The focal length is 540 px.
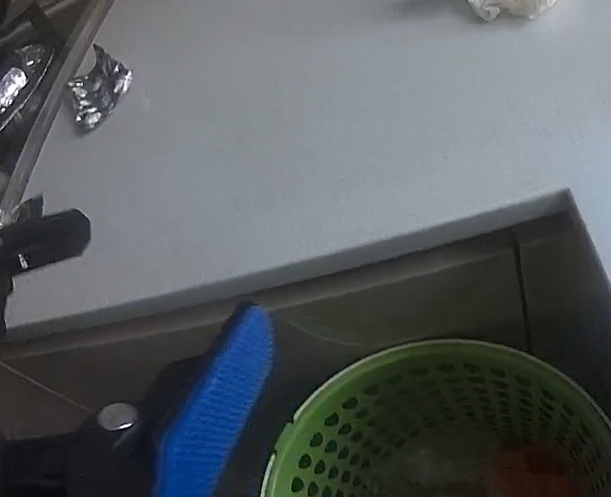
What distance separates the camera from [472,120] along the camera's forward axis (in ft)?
0.953

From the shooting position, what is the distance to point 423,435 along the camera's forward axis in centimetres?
51.9

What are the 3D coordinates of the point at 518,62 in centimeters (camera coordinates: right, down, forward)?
(13.1, -11.5, 30.2)

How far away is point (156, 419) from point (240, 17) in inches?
17.50

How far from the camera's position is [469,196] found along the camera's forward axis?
265 millimetres

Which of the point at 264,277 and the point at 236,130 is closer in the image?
the point at 264,277

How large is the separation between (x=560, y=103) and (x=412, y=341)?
21.1 centimetres

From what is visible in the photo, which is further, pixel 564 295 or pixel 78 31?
pixel 78 31

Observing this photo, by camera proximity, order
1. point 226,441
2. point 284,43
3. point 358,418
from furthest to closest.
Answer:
point 358,418
point 284,43
point 226,441

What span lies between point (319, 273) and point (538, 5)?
228mm

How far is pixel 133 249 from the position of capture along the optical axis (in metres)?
0.342

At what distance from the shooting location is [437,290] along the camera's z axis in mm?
335

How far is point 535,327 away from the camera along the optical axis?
0.398 m

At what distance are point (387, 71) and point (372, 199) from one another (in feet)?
0.349

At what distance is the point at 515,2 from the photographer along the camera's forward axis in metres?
0.318

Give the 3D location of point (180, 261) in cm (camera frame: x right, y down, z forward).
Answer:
(-7.6, 0.9, 32.0)

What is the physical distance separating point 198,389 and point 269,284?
20.7 centimetres

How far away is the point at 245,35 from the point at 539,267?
30.6cm

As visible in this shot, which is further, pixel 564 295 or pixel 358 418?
pixel 358 418

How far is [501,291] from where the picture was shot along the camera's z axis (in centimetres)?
34.5

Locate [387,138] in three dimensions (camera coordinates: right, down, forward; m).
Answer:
(0.047, -0.064, 0.309)

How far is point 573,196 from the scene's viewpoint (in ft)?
0.788

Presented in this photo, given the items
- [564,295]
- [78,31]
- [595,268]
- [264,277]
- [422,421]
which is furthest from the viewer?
[78,31]
